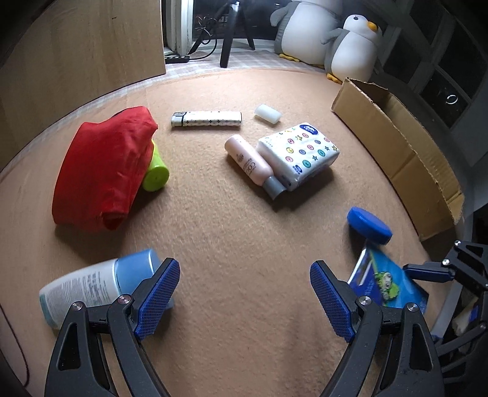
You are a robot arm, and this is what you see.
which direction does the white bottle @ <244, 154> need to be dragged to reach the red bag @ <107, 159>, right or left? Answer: left
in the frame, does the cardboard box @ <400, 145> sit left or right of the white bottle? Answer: right
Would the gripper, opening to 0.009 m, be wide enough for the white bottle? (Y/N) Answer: N.
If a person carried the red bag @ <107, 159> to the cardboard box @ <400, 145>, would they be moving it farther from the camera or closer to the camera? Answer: farther
